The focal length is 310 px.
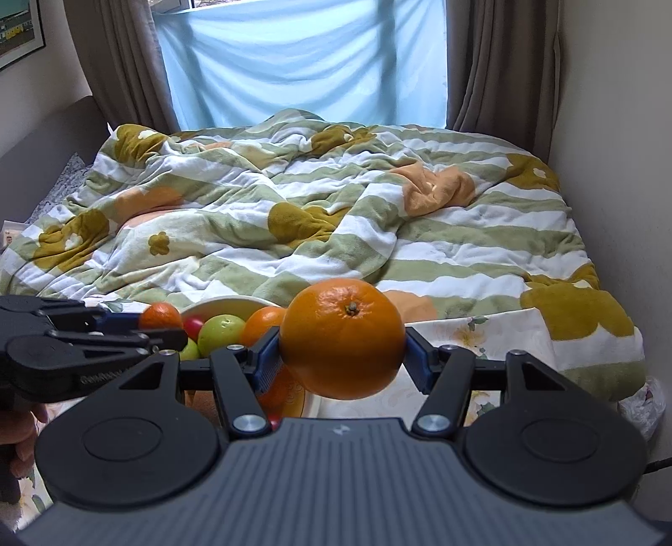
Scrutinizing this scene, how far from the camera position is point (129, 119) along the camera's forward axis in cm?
115.6

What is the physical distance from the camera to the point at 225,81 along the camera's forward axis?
1.23 m

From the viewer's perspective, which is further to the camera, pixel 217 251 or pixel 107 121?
pixel 107 121

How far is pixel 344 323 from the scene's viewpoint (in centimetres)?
11.0

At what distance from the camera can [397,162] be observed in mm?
839

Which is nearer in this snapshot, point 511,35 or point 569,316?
point 569,316

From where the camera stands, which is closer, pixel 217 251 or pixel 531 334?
pixel 531 334

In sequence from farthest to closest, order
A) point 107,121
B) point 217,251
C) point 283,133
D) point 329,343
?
point 107,121 > point 283,133 > point 217,251 > point 329,343

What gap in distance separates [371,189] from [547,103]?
82.8 centimetres

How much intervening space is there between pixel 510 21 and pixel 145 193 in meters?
1.35

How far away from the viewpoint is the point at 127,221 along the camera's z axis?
0.78m

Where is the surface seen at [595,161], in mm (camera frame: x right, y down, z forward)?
(766, -291, 669)

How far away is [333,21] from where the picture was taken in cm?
101.0

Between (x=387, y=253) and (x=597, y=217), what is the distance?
2.225 ft

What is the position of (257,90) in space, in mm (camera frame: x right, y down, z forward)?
(-379, -768, 1257)

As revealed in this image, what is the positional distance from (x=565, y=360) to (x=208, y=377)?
0.47 meters

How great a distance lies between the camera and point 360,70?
115.3cm

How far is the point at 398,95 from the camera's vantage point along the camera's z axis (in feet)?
3.97

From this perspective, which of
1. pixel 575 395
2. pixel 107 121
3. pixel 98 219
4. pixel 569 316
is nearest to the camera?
pixel 575 395

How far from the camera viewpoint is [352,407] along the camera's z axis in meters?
0.26

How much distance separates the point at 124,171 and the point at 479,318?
1126 millimetres

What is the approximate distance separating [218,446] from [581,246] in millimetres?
784

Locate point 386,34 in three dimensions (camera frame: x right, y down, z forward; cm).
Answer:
(18.8, -91.0, 102.8)
